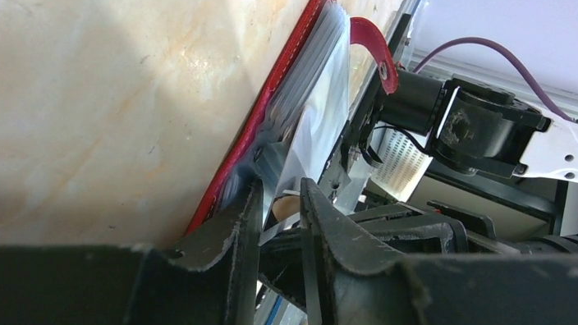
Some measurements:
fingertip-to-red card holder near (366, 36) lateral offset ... 46 mm right
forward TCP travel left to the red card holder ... 80 mm
